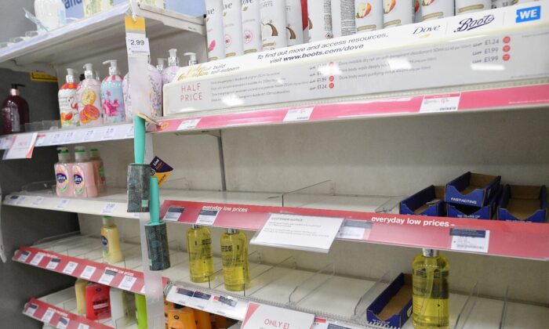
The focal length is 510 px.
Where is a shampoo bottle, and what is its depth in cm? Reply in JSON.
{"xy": [112, 95], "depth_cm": 164.0}
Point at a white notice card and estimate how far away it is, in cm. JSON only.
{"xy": [299, 232], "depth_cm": 118.8}
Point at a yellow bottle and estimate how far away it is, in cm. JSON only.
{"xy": [234, 259], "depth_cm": 148.0}
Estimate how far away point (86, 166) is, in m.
1.842
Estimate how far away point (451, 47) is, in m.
1.021
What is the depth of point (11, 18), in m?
2.219
